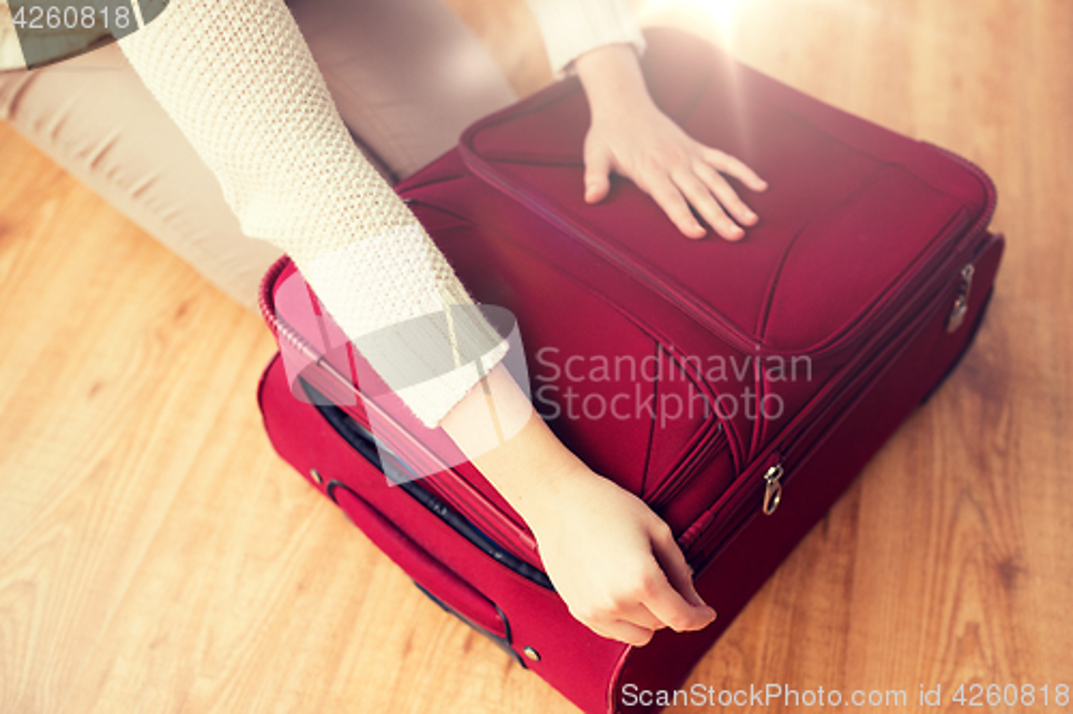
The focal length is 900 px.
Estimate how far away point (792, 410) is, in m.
0.555
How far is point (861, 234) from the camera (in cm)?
58.7
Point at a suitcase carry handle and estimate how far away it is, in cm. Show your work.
Position in the image: (421, 564)
Endpoints: (329, 485), (509, 640)
Span in pixels = √((509 − 329)² + (640 − 485)²) = 238 px
True span ≈ 16.0 cm
Distance from the camera = focal length × true span ÷ span in pixels = 900 × 16.0 ÷ 238 = 60.5 cm
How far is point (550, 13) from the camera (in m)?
0.698
